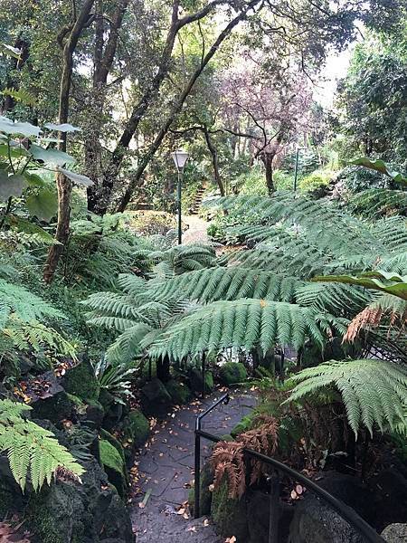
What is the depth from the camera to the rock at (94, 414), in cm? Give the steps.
Edge pixels: (97, 401), (97, 428)
True size across the view: about 16.0 cm
Size in the image = 428 - 401 = 27 px
Focal length: about 460 px
Depth = focal length * true size / size in the image = 460 * 16.0 / 27 = 272.6 cm
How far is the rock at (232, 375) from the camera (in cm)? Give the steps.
Edge pixels: (218, 374), (247, 374)
True size across the view: about 31.3 cm
Size in the image = 247 - 218 = 29 px
Depth = focal length * true size / size in the image = 460 * 31.3 / 29 = 496.5 cm
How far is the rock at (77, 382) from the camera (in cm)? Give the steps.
Edge pixels: (85, 358), (85, 401)
True size across the view: about 26.5 cm
Size in the image = 401 - 358 = 43 px
Depth = focal length * true size / size in the image = 460 * 26.5 / 43 = 283.5 cm
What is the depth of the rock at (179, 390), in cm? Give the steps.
Edge pixels: (172, 379), (184, 404)
True size across the view: about 25.8 cm
Size in the image = sqrt((184 - 172)^2 + (404 - 379)^2) = 28 px
Depth = focal length * true size / size in the image = 460 * 25.8 / 28 = 423.9 cm
